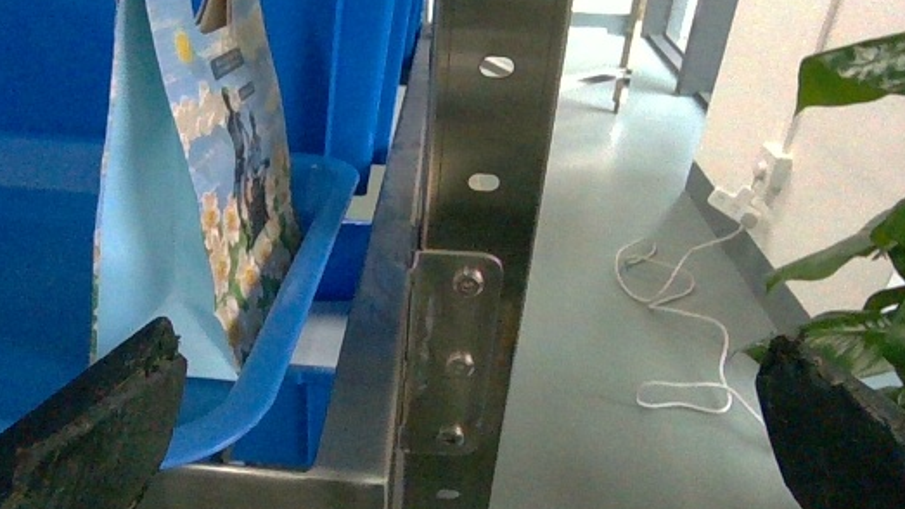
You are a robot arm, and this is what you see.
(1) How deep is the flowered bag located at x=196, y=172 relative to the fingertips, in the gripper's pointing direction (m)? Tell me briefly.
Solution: Around 0.120 m forward.
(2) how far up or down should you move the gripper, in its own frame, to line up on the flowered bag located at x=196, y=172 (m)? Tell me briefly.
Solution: Go 0.040 m down.
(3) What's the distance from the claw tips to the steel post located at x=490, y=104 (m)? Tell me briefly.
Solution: 0.172 m from the fingertips.
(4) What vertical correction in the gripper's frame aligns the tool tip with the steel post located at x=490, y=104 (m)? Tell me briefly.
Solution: Move 0.036 m down.
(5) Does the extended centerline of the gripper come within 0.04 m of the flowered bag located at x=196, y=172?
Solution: No
